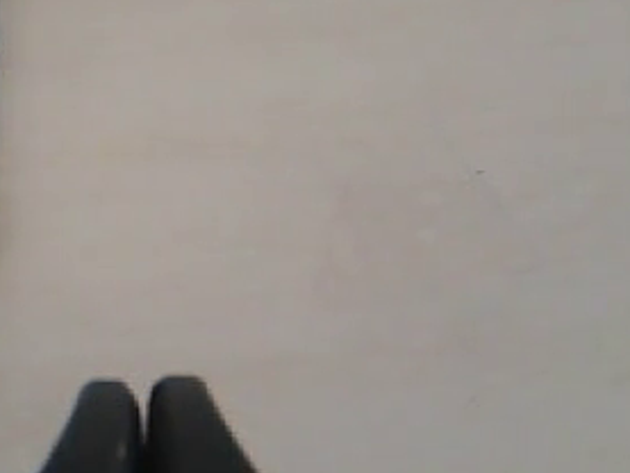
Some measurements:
How much distance separates the camera from the point at (62, 198)? Roughly is fine. Don't use digits. Answer: forty-four centimetres
What depth would a depth sensor at the camera report for the point at (426, 362)? Roughly is fine. Don't use digits. Answer: thirty-seven centimetres
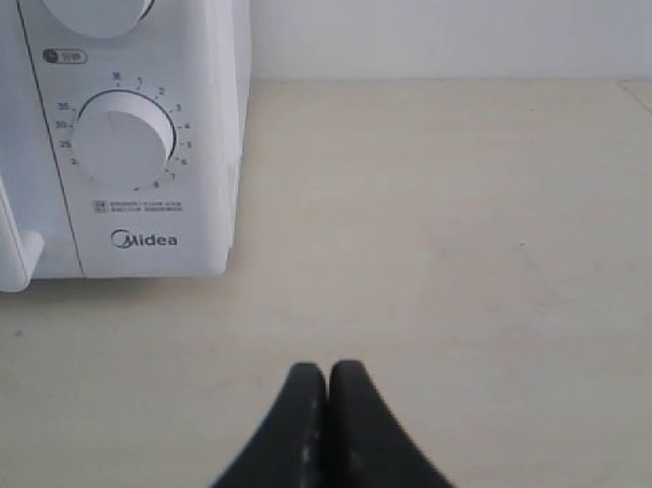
How much distance separates the camera from the point at (2, 32)? Roughly is fine. Don't use digits. Answer: twenty-nine centimetres
What depth would a depth sensor at the camera report for the point at (599, 211)? Roughly is fine. Don't use digits. Answer: forty-eight centimetres
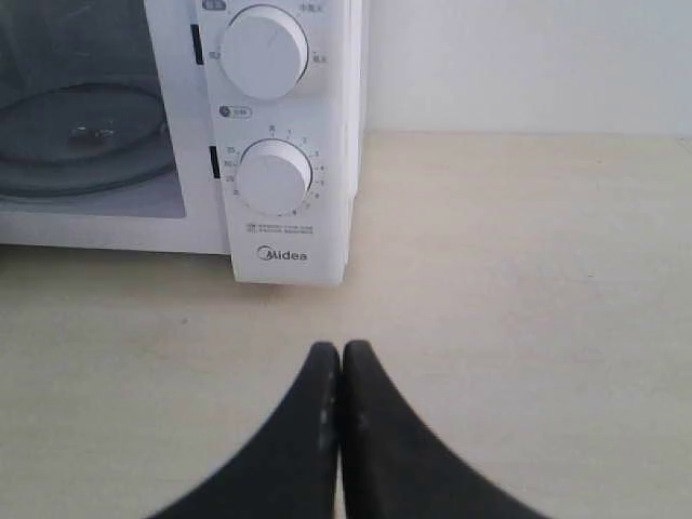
How much distance separates the camera from the point at (204, 188)? Roughly is fine. Don't use digits. Answer: thirty-eight centimetres
What depth would a depth sensor at the camera report for the point at (349, 42)? Roughly is fine. Don't use digits. Answer: thirty centimetres
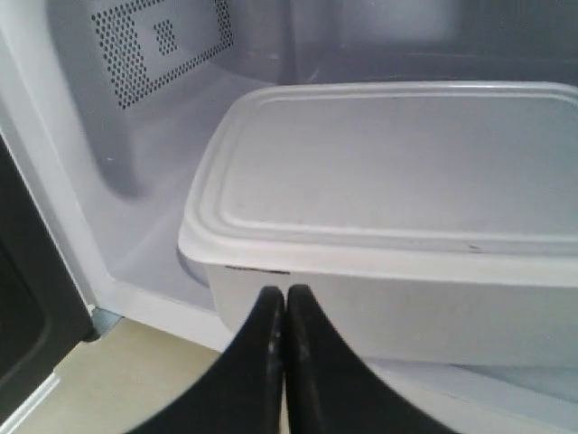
How much distance separates the camera from the point at (259, 127)? Roughly is fine. Don't use digits. Answer: twenty-two centimetres
What depth would a depth sensor at the camera report for the point at (62, 56)? Roughly is fine. Don't use digits. Answer: twenty centimetres
